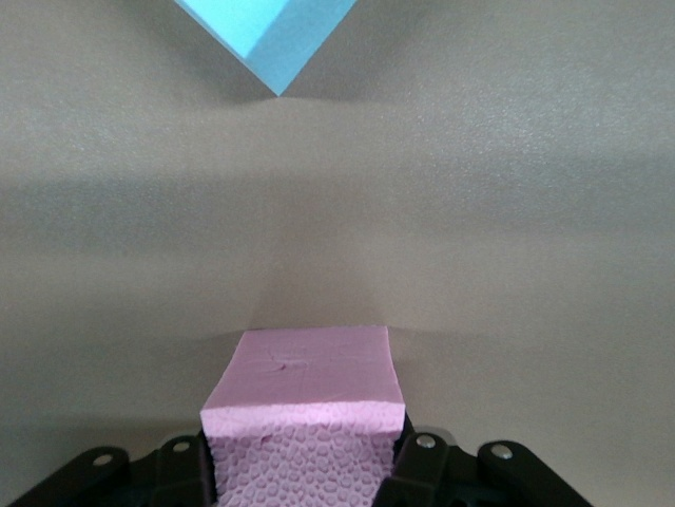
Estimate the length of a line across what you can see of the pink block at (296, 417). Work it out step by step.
Physical size: about 5.8 cm
Endpoints: (202, 420), (403, 415)
Size in pixels = sqrt((403 - 202)^2 + (420 - 415)^2) = 201 px
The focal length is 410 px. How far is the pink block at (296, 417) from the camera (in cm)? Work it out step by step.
Depth = focal length * physical size / size in pixels = 410 * 5.8 / 201 = 11.8 cm
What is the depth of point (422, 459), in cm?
10.5
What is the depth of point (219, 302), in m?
0.172
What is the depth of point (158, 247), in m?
0.167
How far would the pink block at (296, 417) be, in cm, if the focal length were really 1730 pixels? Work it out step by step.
Depth = focal length * physical size / size in pixels = 1730 * 5.8 / 201 = 49.9 cm
